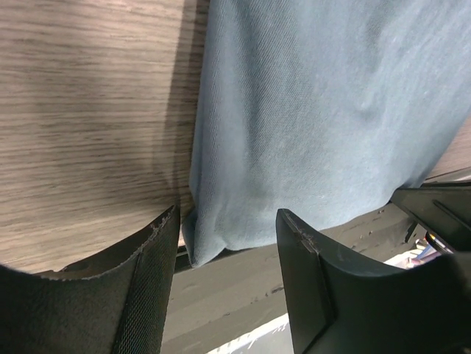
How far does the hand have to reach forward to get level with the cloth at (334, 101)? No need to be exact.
approx. 5 centimeters
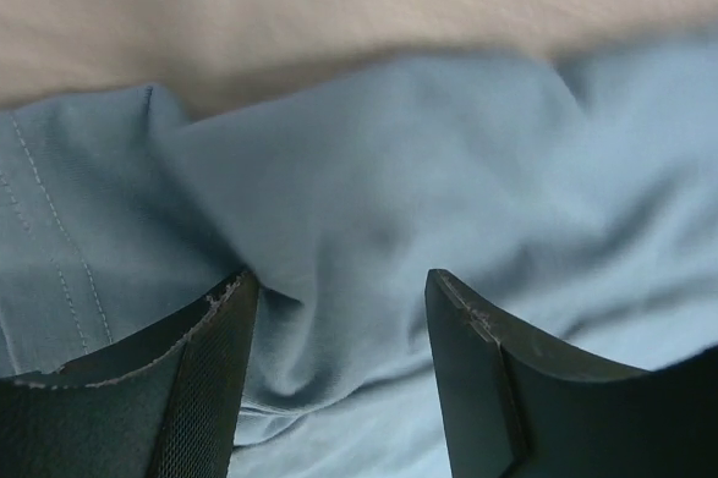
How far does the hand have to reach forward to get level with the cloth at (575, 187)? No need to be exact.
approx. 5 centimeters
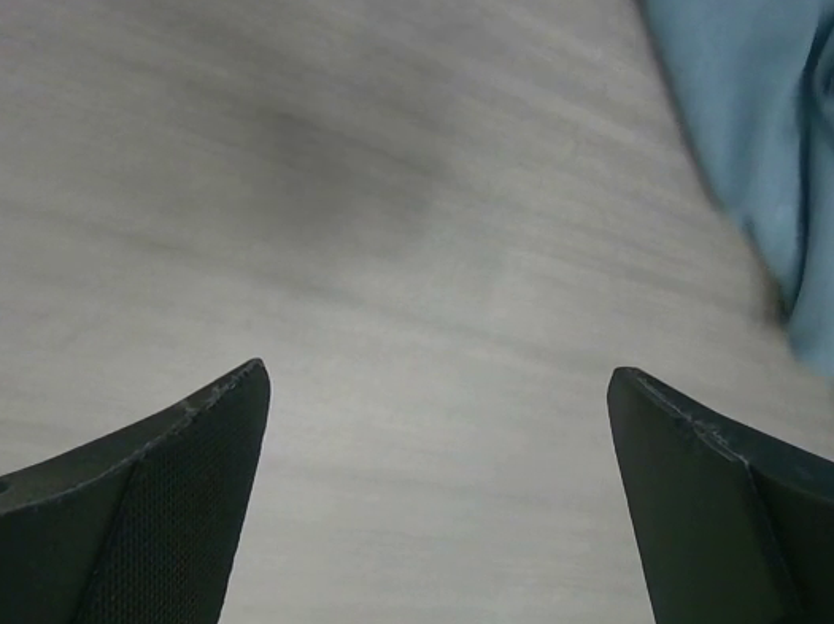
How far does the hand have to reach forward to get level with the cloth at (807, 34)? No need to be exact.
approx. 11 centimeters
